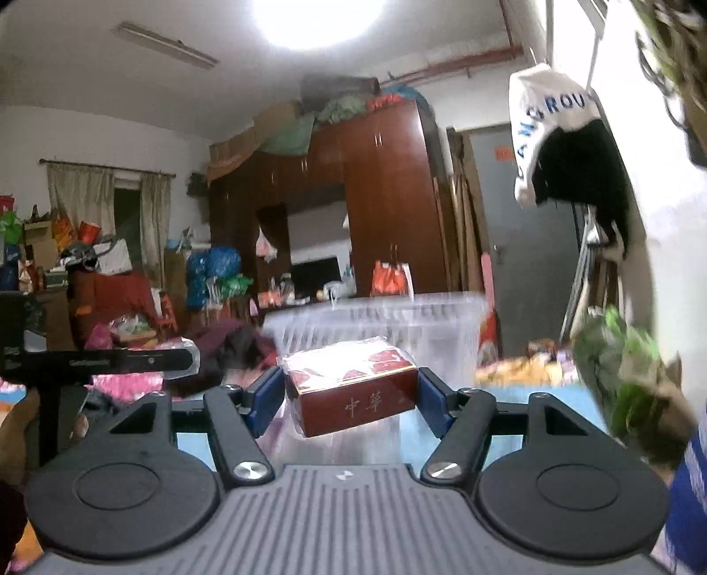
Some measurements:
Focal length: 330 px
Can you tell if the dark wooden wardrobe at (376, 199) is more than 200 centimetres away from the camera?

Yes

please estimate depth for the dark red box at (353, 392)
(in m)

0.118

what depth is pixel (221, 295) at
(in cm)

321.6

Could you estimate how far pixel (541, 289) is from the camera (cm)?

233.4

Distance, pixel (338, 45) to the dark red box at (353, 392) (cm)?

347.1

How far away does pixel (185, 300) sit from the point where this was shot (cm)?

344.3

